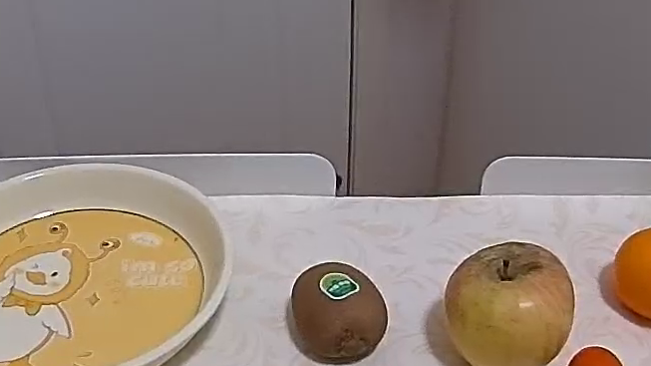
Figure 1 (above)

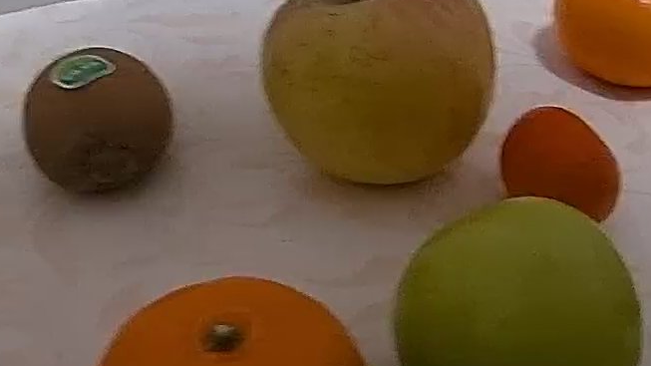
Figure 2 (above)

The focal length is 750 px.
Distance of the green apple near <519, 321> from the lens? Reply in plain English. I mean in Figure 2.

The depth is 133 millimeters.

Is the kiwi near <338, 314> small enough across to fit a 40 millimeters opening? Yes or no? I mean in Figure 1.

no

